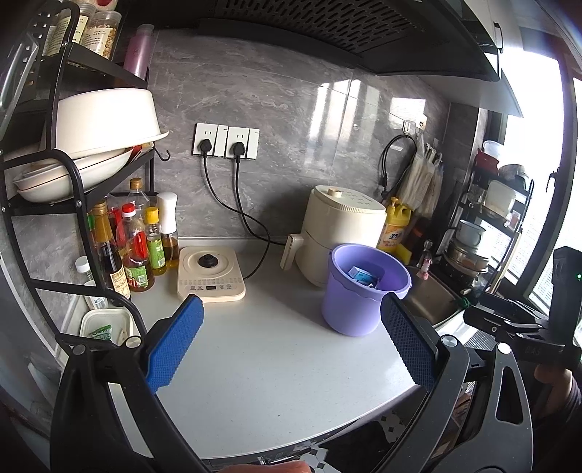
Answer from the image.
- viewer distance to the white countertop near <273, 357> (mm): 398
- measured depth of the purple plastic bucket near <361, 291> (mm): 394
- the cream induction hob near <211, 273> camera range (mm): 553
- viewer distance to the point at <284, 245> (mm): 766
- the point at <323, 112> depth (mm): 600
- sensor-to-point at <429, 373> distance (mm): 61
- the point at <270, 132> camera distance (mm): 579
